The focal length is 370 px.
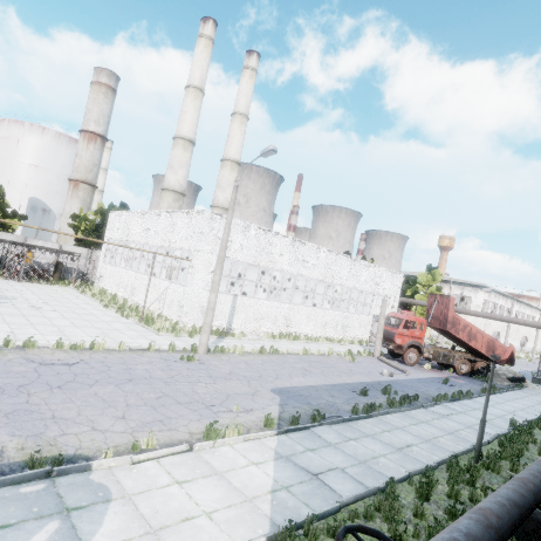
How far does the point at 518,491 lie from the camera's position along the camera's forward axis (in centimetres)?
706

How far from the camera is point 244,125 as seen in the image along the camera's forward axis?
4852 centimetres

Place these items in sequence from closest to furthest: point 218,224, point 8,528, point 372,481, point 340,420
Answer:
1. point 8,528
2. point 372,481
3. point 340,420
4. point 218,224

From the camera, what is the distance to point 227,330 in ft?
86.7

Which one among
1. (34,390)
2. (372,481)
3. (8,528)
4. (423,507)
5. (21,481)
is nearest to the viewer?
(8,528)

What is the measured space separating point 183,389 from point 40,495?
22.0ft

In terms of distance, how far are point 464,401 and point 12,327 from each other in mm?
22407

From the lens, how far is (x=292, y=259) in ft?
98.3

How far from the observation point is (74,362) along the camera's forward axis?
1313 cm

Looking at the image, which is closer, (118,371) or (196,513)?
(196,513)

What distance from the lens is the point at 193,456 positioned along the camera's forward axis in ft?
27.8

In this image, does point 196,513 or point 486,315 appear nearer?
point 196,513

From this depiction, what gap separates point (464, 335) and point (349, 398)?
56.7 ft

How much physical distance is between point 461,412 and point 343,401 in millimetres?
6355

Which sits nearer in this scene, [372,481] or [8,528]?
[8,528]

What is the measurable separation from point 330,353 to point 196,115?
32448 mm

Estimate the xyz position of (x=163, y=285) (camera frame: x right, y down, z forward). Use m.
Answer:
(-7.81, 1.08, 27.27)

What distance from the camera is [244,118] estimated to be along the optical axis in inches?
1905

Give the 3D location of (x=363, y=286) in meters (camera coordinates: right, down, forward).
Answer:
(9.22, 1.58, 37.16)

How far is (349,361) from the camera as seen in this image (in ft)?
82.7

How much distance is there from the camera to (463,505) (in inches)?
345

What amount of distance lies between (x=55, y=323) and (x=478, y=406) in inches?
861

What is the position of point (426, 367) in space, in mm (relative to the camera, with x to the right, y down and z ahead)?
(11896, 7366, 28610)
